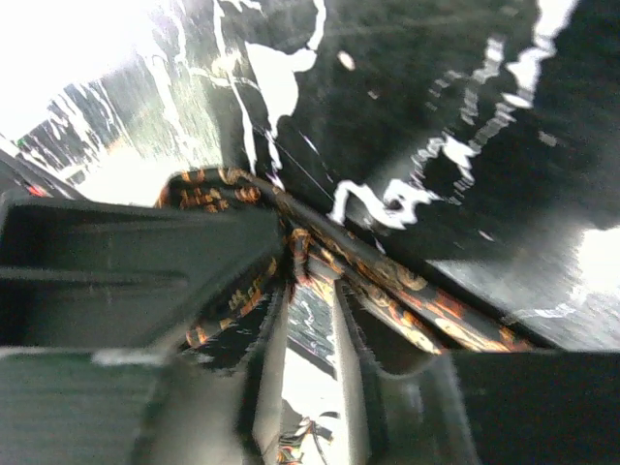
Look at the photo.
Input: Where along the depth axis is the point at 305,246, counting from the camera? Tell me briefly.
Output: The range from the camera to the point at 305,246 is 13.7 cm.
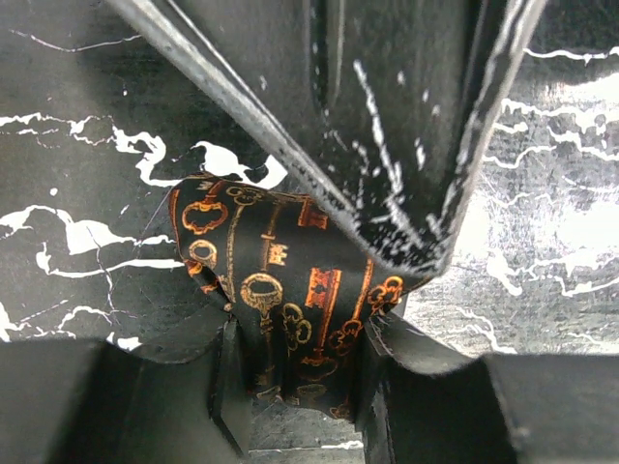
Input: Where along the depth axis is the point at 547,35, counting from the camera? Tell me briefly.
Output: The range from the camera to the point at 547,35 is 17.2 cm.
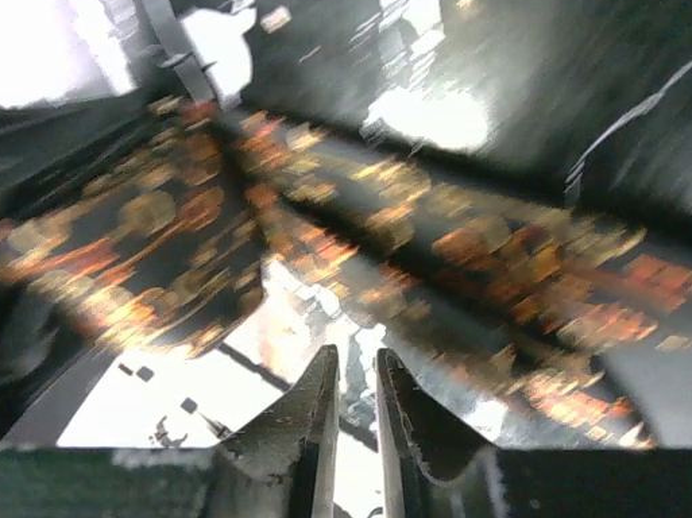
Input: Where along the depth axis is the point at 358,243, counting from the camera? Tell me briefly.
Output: The range from the camera to the point at 358,243 is 13.5 cm.
